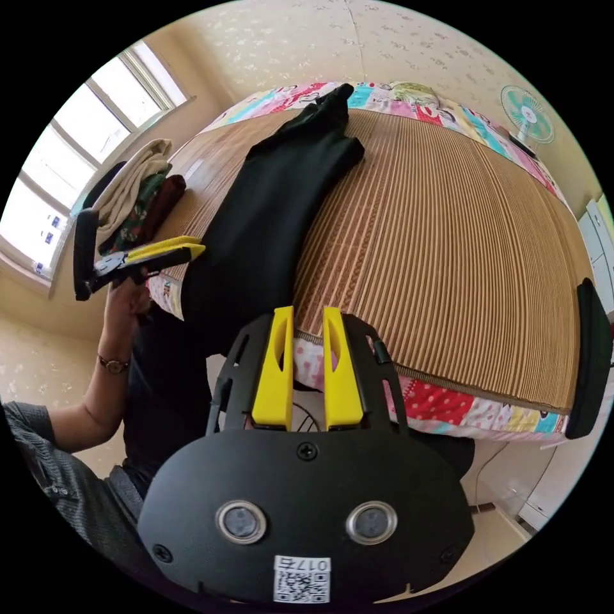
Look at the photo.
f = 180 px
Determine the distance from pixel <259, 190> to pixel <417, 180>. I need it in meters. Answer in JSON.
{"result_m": 0.287}
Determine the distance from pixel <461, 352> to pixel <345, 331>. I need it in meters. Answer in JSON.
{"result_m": 0.177}
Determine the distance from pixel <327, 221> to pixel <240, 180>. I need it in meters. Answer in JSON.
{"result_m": 0.224}
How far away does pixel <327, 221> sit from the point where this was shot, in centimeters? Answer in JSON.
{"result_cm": 24.1}
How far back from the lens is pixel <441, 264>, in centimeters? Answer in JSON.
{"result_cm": 18.8}
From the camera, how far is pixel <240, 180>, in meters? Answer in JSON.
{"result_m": 0.295}
